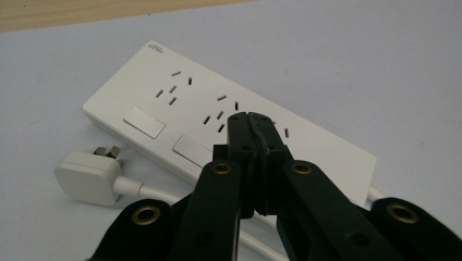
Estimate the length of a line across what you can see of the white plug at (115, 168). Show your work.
Physical size ≈ 3.8 cm
Edges: (115, 146), (117, 198)
Size in the image = √((117 - 115)² + (198 - 146)²) = 52 px
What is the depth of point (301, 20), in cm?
27.2
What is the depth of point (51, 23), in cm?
27.4
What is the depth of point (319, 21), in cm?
27.4
